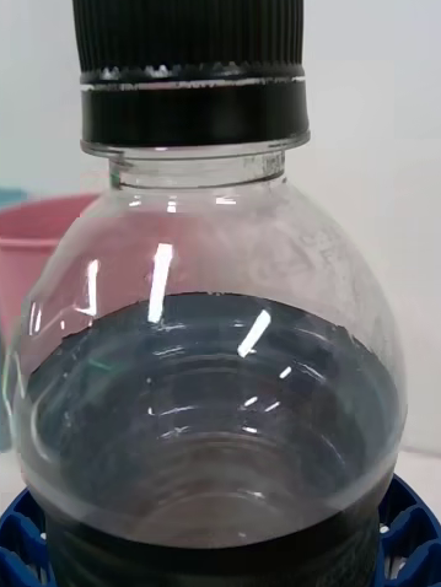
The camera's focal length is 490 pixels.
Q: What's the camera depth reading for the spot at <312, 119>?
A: approx. 362 mm
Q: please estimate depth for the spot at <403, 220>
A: approx. 361 mm
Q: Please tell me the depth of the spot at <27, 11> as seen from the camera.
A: approx. 423 mm
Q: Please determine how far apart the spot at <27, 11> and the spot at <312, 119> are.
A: approx. 275 mm
